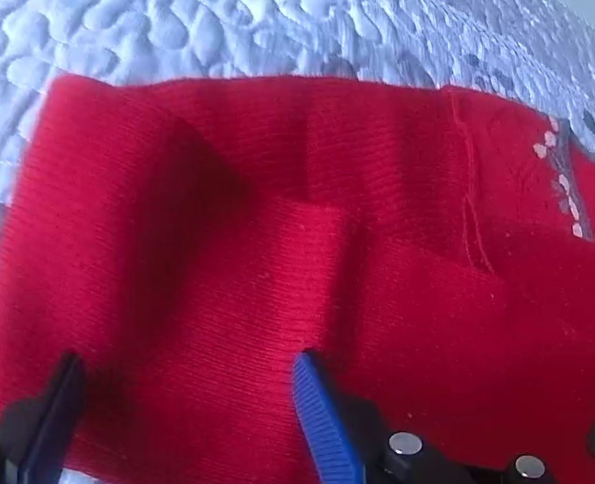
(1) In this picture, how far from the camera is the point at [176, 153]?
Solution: 0.146 meters.
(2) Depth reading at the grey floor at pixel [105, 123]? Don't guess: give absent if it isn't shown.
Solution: absent
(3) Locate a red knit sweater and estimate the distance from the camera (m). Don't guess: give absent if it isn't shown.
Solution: [373, 298], 0.162 meters
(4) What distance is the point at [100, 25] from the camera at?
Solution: 0.180 meters.
